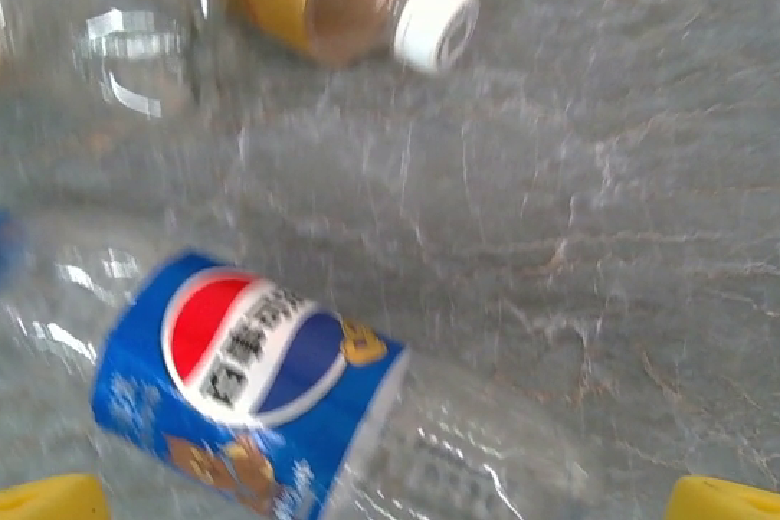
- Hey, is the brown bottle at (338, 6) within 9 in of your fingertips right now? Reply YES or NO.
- YES
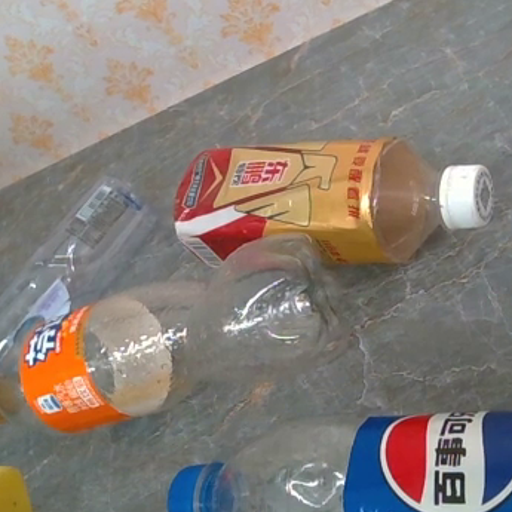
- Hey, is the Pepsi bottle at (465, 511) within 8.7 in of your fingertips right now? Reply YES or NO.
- YES
